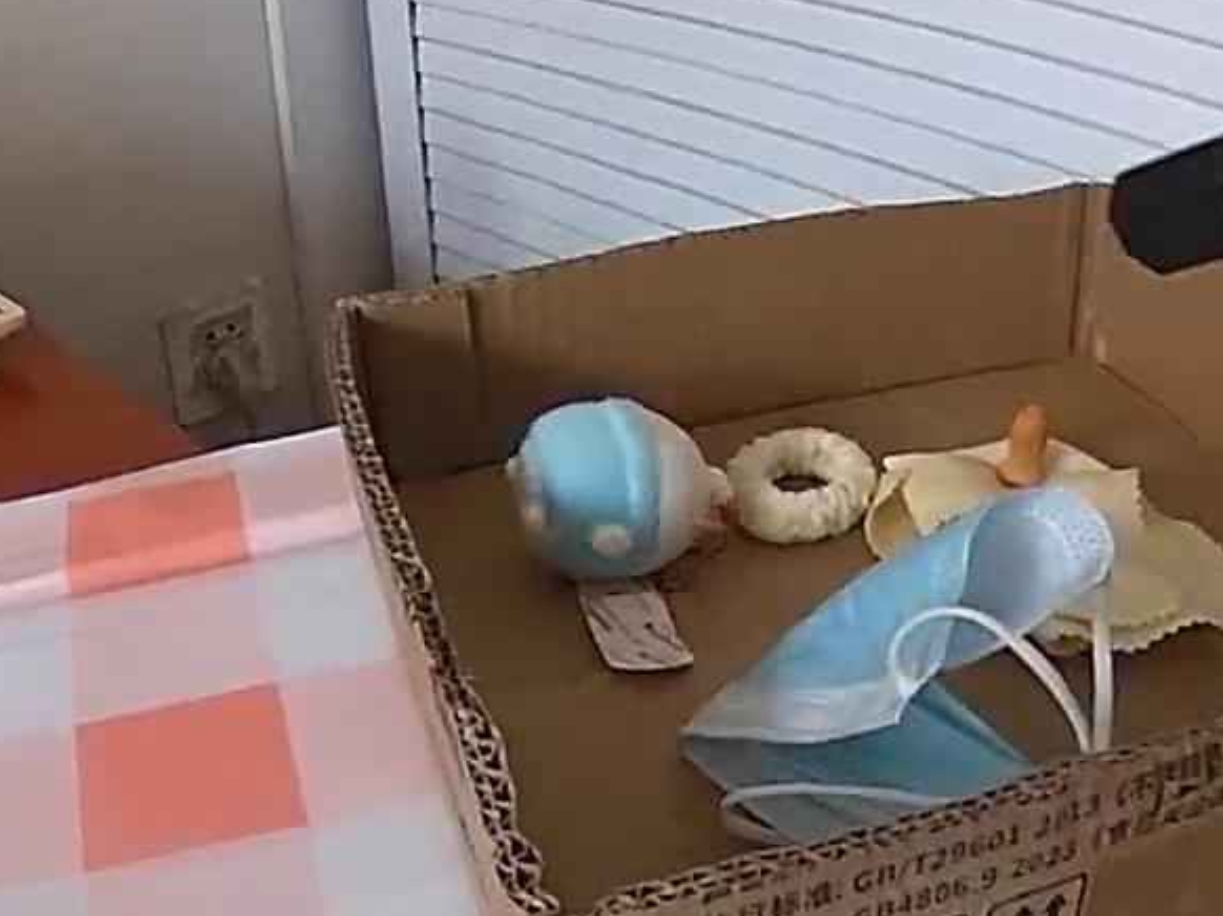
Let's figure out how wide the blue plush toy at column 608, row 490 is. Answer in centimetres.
4.9 centimetres
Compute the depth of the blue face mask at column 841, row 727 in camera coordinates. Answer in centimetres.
30.6 centimetres
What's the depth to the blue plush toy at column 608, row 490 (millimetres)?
380 millimetres
